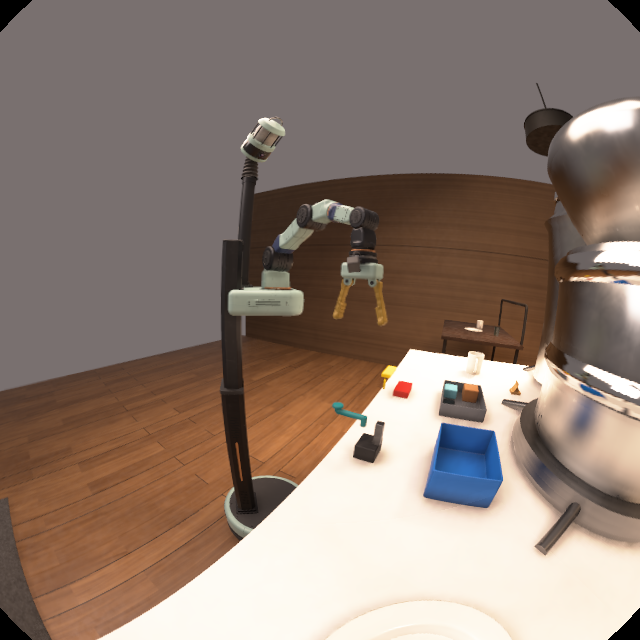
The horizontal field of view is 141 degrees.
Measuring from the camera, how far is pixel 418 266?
3456 mm

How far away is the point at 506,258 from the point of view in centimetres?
282.3

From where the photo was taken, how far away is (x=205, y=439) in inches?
68.92

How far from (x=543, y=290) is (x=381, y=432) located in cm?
364.4

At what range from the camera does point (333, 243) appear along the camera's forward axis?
13.267 ft

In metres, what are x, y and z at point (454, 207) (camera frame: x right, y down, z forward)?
(1.892, -1.583, 3.075)

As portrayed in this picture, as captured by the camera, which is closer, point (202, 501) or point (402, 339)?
point (202, 501)

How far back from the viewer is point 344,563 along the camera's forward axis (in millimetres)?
257

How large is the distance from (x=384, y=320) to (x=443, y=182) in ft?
11.86

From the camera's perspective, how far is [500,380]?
3.180 ft

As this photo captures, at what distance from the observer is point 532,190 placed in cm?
244.6

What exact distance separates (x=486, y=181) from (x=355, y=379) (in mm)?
3351

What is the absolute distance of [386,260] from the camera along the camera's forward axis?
3671 mm

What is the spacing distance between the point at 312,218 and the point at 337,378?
2.80m

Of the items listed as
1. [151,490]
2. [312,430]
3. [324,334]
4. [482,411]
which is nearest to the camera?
[482,411]

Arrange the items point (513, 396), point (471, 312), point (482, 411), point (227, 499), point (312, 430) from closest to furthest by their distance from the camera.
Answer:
point (482, 411) → point (513, 396) → point (227, 499) → point (312, 430) → point (471, 312)

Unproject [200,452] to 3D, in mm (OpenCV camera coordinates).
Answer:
(-871, 966, 1583)

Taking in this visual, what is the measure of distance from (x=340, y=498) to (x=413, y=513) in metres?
0.14

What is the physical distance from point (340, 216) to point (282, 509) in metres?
0.63

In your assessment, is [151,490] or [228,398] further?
[151,490]

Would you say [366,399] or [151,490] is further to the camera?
[366,399]

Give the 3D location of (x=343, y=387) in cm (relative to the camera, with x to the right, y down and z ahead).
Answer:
(27.7, 79.7, 298.3)

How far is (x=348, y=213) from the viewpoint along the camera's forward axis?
0.56 metres
